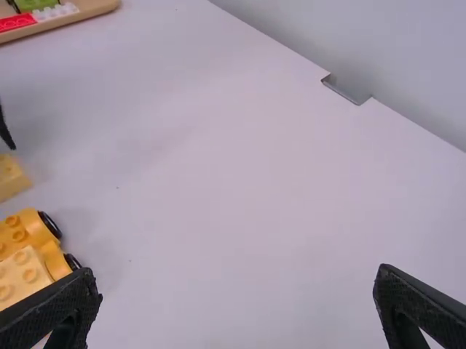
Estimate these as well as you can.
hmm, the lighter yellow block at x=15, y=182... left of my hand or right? left
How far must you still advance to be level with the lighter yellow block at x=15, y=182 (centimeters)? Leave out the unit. 16
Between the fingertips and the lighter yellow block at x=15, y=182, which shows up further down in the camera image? the fingertips
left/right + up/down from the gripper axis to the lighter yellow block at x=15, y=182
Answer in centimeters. left by 20 / down by 4
